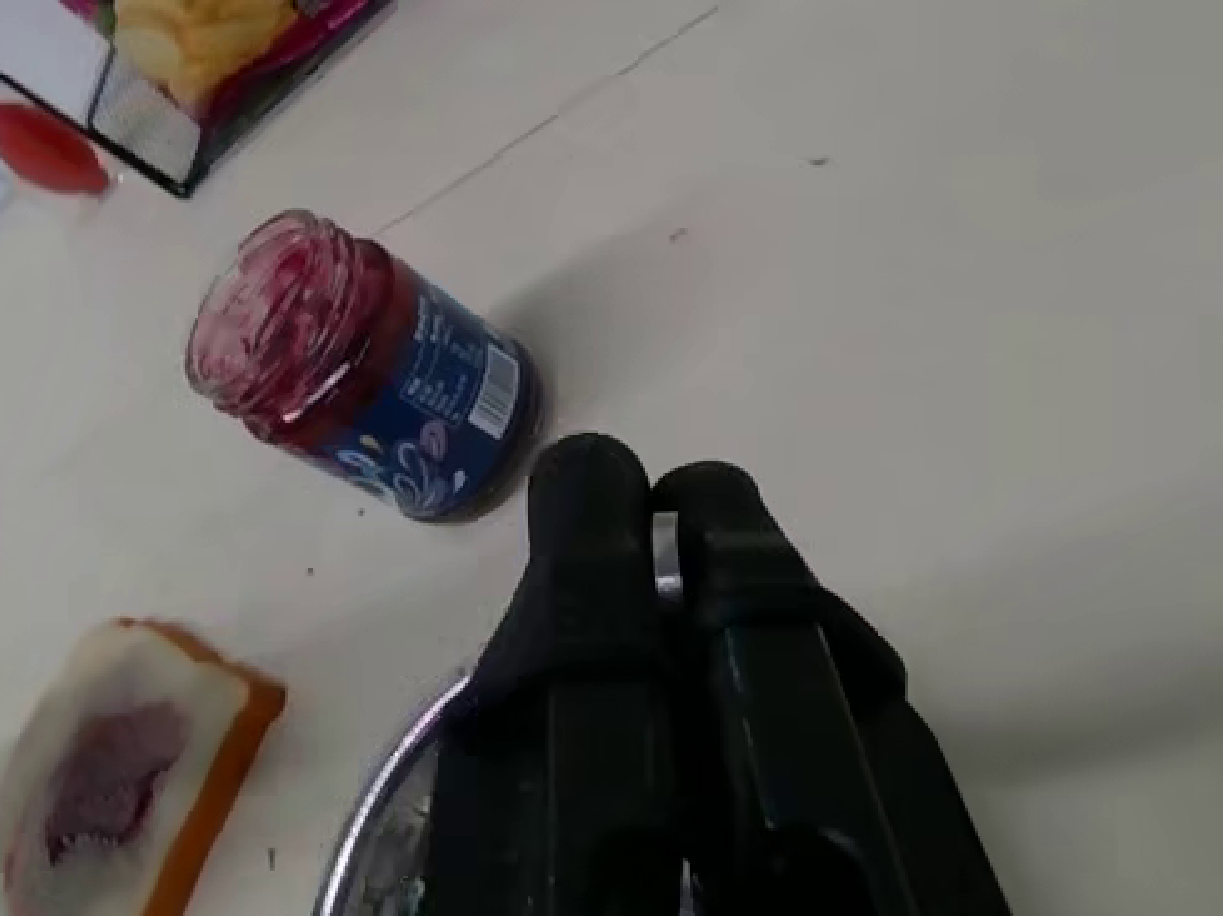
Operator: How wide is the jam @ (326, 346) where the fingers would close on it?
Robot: Roughly 5.3 cm.
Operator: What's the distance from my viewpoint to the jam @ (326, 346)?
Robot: Roughly 22.9 cm.
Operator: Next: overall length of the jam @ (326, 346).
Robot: Roughly 9.0 cm.
